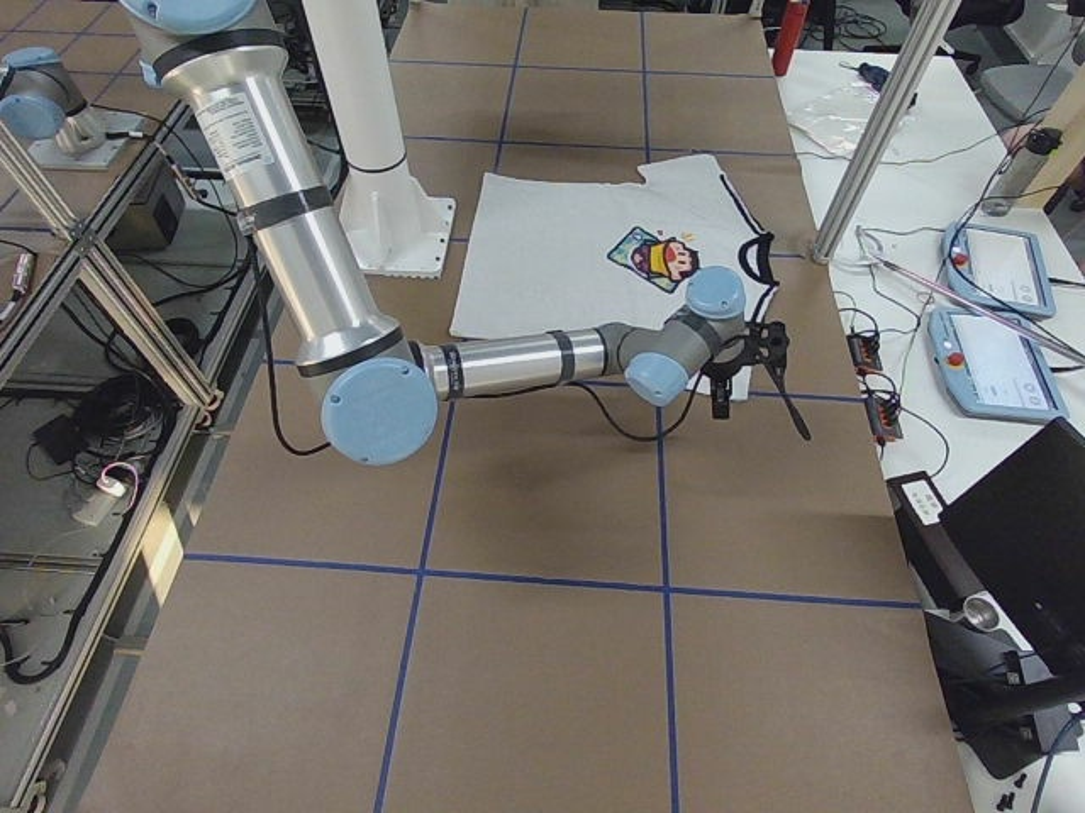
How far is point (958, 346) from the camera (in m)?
1.396
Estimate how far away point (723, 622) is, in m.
0.979
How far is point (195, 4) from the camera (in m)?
0.506
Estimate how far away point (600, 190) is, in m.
1.592
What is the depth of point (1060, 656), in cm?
88.3
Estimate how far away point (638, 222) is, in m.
1.513
